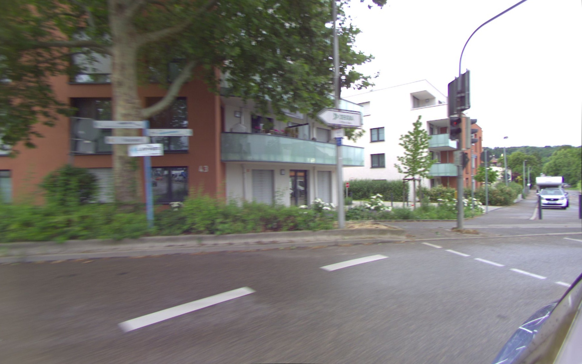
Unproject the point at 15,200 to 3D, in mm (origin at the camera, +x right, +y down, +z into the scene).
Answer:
(-5626, 427, 6240)

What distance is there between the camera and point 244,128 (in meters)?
14.0

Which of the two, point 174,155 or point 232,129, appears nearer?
point 174,155

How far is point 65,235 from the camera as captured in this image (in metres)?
5.94

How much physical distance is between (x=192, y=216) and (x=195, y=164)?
257 inches

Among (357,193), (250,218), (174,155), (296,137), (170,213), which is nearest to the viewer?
(250,218)

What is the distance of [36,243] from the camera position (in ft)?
19.0

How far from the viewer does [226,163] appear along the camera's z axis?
49.6 ft

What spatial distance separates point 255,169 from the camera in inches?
660

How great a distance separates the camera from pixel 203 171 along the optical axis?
1275 cm

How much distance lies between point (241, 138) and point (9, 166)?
31.4 feet

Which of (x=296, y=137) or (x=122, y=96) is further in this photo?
(x=296, y=137)

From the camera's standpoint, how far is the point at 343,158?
19.3m

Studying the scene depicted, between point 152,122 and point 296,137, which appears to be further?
point 296,137

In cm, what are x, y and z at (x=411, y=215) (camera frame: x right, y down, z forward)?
(458, 129, 1107)

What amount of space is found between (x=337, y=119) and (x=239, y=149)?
7.31 metres

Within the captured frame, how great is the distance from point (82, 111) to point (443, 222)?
48.3 ft

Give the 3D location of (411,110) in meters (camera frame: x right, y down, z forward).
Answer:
(13.05, -6.90, 31.67)

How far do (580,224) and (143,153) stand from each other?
1554 cm

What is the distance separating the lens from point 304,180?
66.8ft

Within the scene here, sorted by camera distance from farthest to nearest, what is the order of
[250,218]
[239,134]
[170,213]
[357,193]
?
[357,193], [239,134], [170,213], [250,218]

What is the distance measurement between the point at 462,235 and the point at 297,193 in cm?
1392

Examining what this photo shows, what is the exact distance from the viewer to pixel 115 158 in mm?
7020
